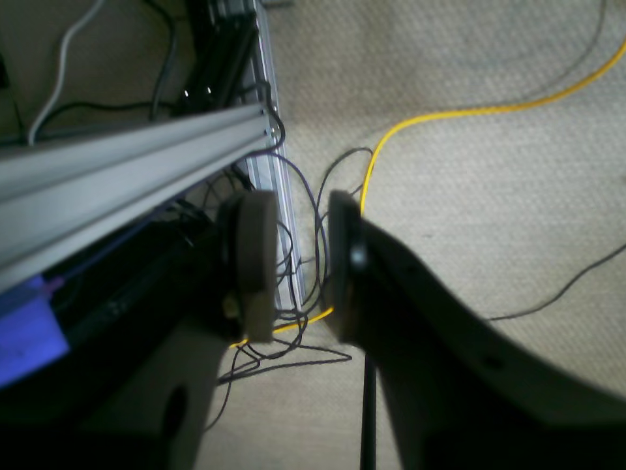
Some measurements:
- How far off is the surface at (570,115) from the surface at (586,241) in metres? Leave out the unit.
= 0.221
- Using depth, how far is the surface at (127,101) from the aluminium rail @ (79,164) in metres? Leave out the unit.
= 0.541
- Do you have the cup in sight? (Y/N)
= N
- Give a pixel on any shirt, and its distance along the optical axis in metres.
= Can't see any shirt
